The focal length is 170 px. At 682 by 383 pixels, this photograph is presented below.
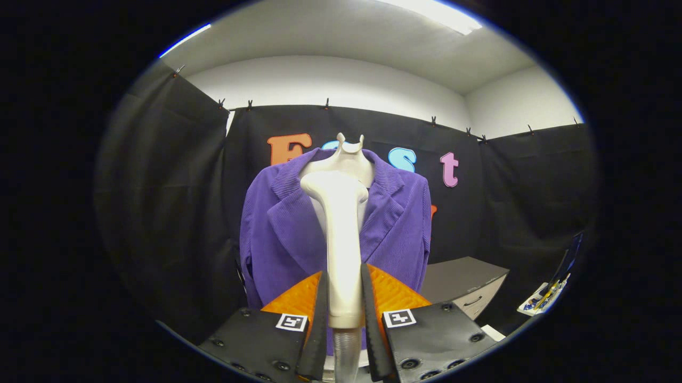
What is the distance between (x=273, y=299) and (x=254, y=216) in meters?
0.220

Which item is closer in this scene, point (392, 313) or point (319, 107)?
point (392, 313)

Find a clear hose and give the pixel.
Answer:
[345, 351]

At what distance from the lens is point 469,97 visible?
179.2cm

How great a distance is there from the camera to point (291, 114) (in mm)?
1044

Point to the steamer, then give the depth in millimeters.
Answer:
(341, 240), 139 millimeters

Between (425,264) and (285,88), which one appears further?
(285,88)

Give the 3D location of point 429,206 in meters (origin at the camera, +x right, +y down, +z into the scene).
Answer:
(0.208, 0.024, 0.401)

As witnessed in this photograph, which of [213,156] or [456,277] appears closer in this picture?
[456,277]

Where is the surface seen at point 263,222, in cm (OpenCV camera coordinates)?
(-16.7, 5.6, 32.4)

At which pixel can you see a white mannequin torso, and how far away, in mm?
[346, 160], 388 mm

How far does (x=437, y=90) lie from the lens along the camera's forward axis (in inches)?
73.49

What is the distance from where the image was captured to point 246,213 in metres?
0.324

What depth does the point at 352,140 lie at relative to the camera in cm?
107.2

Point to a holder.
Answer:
(549, 296)

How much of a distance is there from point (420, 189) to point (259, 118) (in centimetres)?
118.4

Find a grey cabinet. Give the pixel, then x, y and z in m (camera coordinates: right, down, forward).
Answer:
(464, 282), at (0.480, 0.390, 0.504)

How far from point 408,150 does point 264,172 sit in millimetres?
1017

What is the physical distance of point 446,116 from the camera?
6.055 feet

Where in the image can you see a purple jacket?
(282,234)

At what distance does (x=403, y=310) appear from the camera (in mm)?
65

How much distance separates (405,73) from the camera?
5.905 ft

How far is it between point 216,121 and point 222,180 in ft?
1.528
